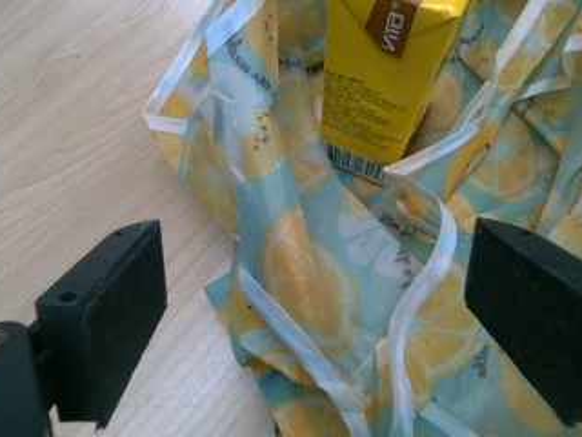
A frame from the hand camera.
Where in the image can you see a carton? Write "missing" for anything that's not in the picture.
379,75
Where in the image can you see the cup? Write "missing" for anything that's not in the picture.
missing
I want to know how far the spot at 235,188 is from the spot at 502,50.
about 14.9 centimeters
